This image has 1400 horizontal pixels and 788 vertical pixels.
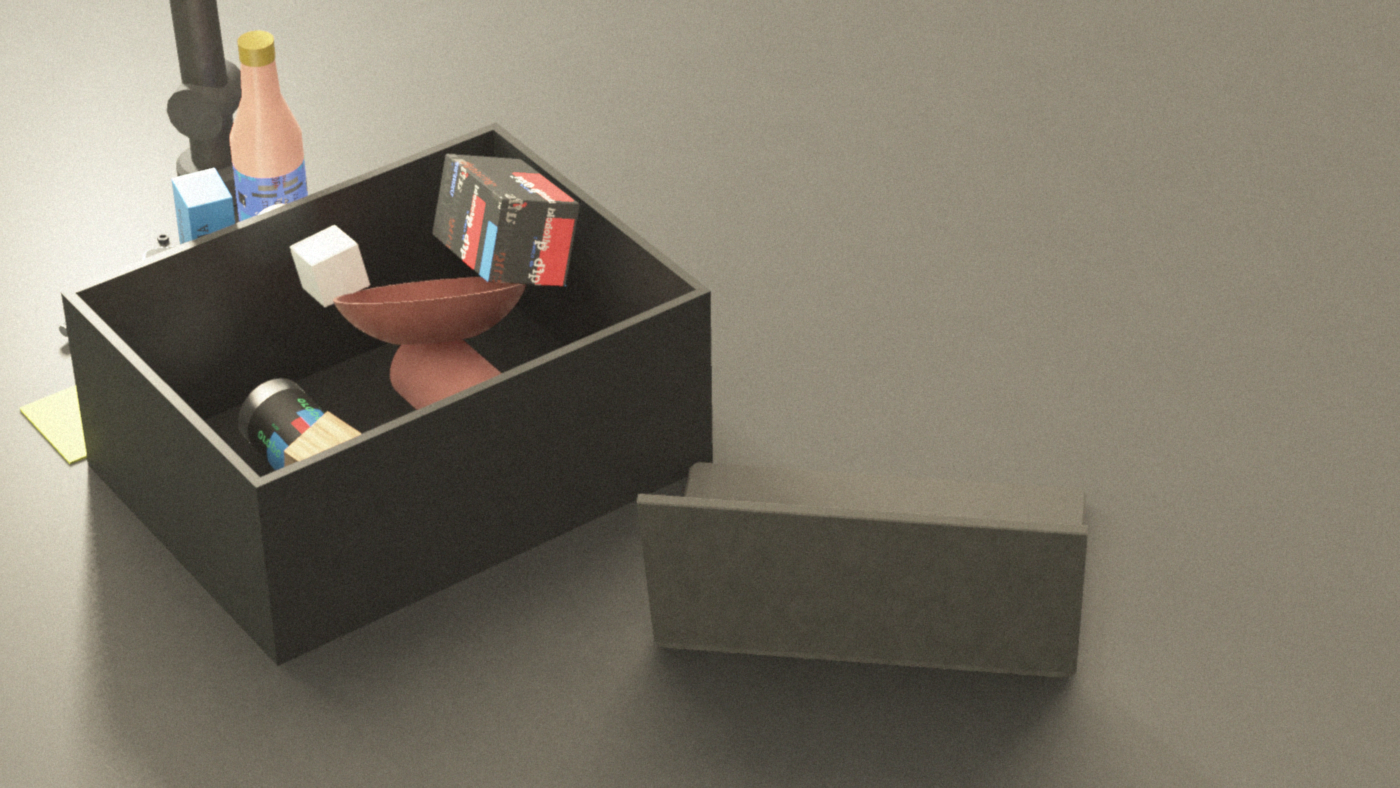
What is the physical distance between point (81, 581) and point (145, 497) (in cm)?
8.2

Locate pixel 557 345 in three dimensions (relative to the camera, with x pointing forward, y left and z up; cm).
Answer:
(278.4, 11.9, 4.0)

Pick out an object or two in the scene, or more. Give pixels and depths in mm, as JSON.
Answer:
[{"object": "bowl", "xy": [429, 313], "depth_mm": 2541}, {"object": "box", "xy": [505, 220], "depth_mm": 2564}]

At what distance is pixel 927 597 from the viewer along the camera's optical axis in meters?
2.380

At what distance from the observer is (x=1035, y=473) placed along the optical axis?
8.678 feet

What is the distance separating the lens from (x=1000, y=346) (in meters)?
2.781

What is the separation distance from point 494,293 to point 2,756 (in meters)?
0.507

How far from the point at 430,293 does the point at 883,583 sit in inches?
20.08

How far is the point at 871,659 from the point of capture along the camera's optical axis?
8.083ft

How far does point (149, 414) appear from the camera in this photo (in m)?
2.502

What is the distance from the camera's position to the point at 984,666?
8.045 ft

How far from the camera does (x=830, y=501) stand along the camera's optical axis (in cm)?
260.1

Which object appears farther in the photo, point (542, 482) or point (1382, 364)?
point (1382, 364)

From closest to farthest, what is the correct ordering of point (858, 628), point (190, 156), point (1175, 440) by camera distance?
point (858, 628) → point (1175, 440) → point (190, 156)

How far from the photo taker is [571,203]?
101.72 inches

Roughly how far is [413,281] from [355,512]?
1.231ft

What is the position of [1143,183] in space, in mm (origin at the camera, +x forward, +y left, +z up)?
(2972, -395, 187)

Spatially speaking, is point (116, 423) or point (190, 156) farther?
point (190, 156)
